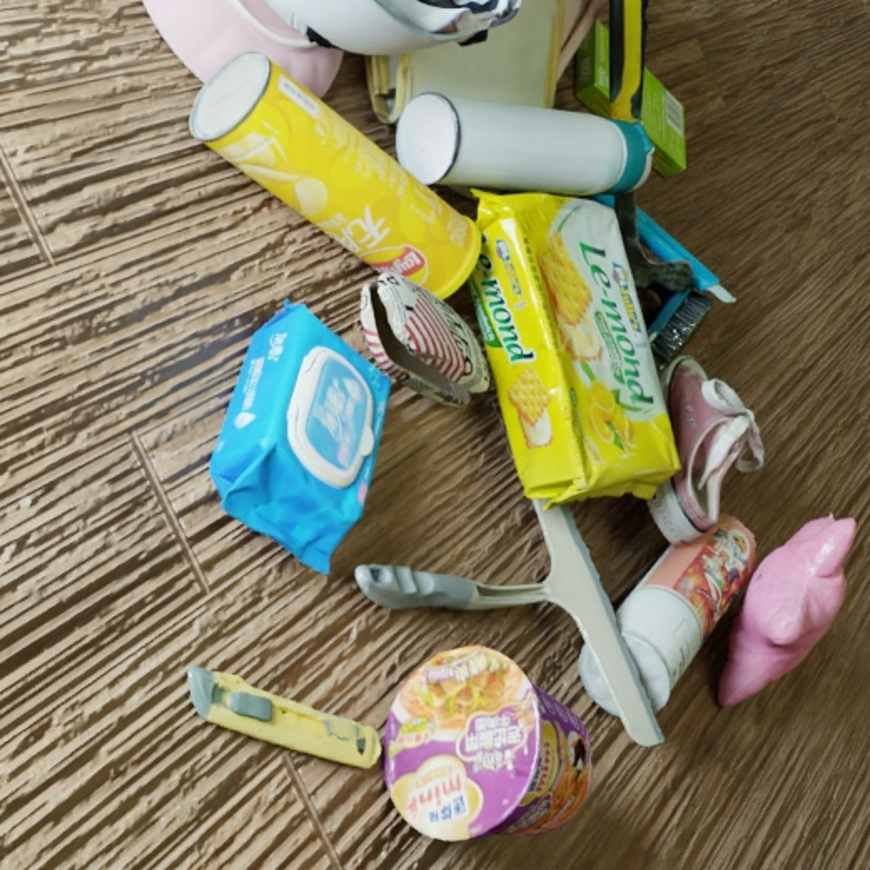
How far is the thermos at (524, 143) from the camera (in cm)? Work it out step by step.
Opposite edges: (395, 135), (652, 161)
Real size across the line of sight ≈ 19.8 cm
Size in pixels = √((652 − 395)² + (161 − 135)²) = 258 px
Focal length ≈ 1530 px
Distance = focal length × real size / size in pixels = 1530 × 19.8 / 258 = 117.4 cm
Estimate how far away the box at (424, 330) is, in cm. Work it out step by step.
Opposite edges: (359, 298), (490, 387)
Real size across the line of sight ≈ 10.7 cm
Size in pixels = √((490 − 359)² + (387 − 298)²) = 158 px
Distance = focal length × real size / size in pixels = 1530 × 10.7 / 158 = 103.6 cm
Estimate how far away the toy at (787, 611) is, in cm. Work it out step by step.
Opposite edges: (854, 520), (720, 704)
Real size across the line of sight ≈ 19.0 cm
Size in pixels = √((854 − 720)² + (704 − 520)²) = 228 px
Distance = focal length × real size / size in pixels = 1530 × 19.0 / 228 = 127.5 cm
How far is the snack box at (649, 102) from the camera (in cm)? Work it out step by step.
Opposite edges: (577, 52), (687, 166)
Real size across the line of sight ≈ 15.3 cm
Size in pixels = √((687 − 577)² + (166 − 52)²) = 158 px
Distance = focal length × real size / size in pixels = 1530 × 15.3 / 158 = 148.2 cm
